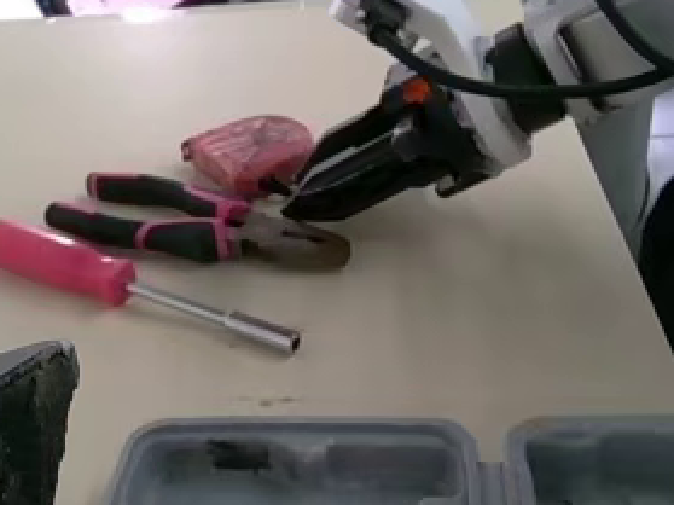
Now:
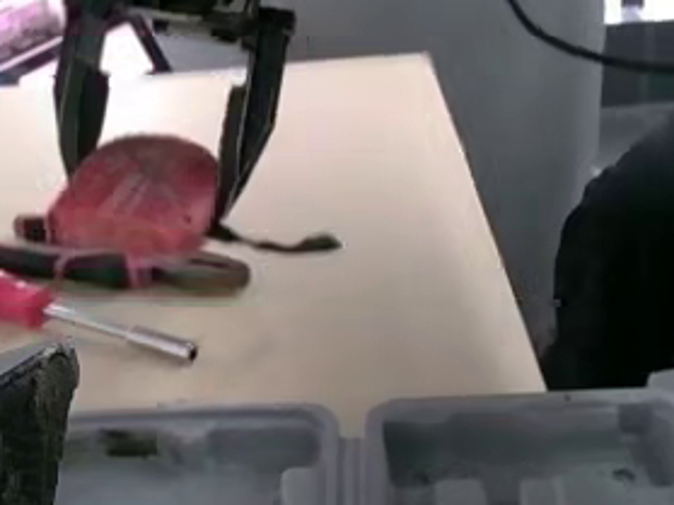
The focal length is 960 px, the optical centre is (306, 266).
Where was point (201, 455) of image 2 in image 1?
[320, 472]
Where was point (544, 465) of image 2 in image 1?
out of view
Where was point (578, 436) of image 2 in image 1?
out of view
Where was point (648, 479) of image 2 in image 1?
out of view
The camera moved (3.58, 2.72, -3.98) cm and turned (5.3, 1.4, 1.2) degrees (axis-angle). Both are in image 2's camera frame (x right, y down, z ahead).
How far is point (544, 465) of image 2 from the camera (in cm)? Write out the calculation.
Match in image 1: out of view, so can't triangulate
Depth by eye ≈ 32.1 cm
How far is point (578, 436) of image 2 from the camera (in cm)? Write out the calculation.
Match in image 1: out of view, so can't triangulate
Depth by eye ≈ 33.1 cm
